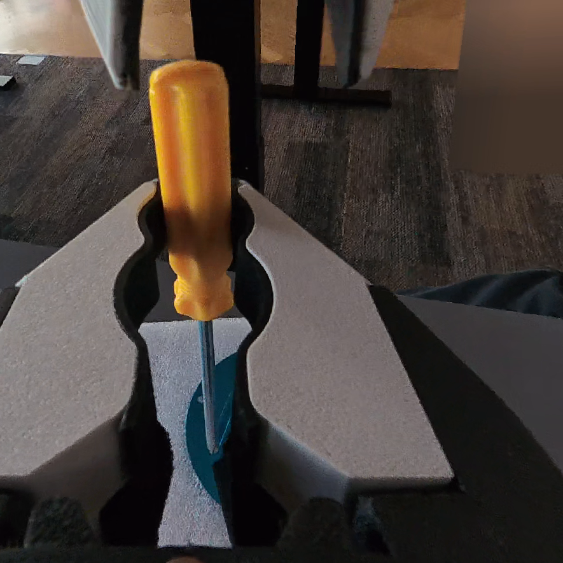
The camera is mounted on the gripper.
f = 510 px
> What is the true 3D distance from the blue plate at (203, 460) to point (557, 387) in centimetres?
15.6 centimetres.
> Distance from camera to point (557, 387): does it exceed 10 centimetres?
Yes.
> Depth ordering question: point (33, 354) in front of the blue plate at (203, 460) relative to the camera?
Yes.
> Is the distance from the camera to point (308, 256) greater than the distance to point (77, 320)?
Yes.
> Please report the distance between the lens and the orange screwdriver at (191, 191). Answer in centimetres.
11.2 centimetres.
